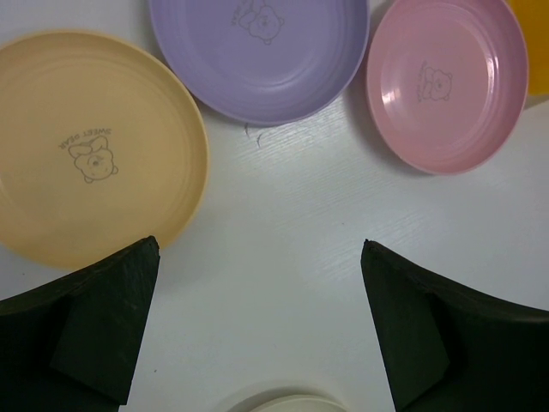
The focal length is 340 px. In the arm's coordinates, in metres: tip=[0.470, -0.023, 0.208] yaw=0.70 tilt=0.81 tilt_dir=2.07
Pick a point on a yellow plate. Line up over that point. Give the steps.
Yellow plate: at (104, 142)
Where the gripper would land: (230, 210)
Gap right in the picture ≈ -0.111 m
Gap up in the picture ≈ 0.065 m
Picture right, in the arm's axes = (cos(yaw), sin(yaw)) = (cos(0.70), sin(0.70)) = (0.765, 0.644)
Picture up, in the arm's axes = (-sin(yaw), cos(yaw)) = (-0.644, 0.765)
Move = gap right * picture right + gap up * picture up = -0.111 * (0.765, 0.644) + 0.065 * (-0.644, 0.765) = (-0.127, -0.022) m
Target = tip + move = (0.470, -0.023) + (-0.127, -0.022) = (0.343, -0.045) m
Distance to move = sqrt((-0.127)^2 + (-0.022)^2) = 0.129 m
Lined up already (within 0.02 m)? 0.129 >= 0.02, so no
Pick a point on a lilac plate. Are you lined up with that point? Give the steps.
Lilac plate: at (266, 62)
Where the gripper would land: (230, 210)
Gap right in the picture ≈ 0.036 m
Gap up in the picture ≈ 0.142 m
Picture right, in the arm's axes = (cos(yaw), sin(yaw)) = (cos(0.70), sin(0.70)) = (0.765, 0.644)
Picture up, in the arm's axes = (-sin(yaw), cos(yaw)) = (-0.644, 0.765)
Move = gap right * picture right + gap up * picture up = 0.036 * (0.765, 0.644) + 0.142 * (-0.644, 0.765) = (-0.064, 0.132) m
Target = tip + move = (0.470, -0.023) + (-0.064, 0.132) = (0.406, 0.109) m
Distance to move = sqrt((-0.064)^2 + 0.132^2) = 0.147 m
Lined up (within 0.02 m)? 0.147 >= 0.02, so no
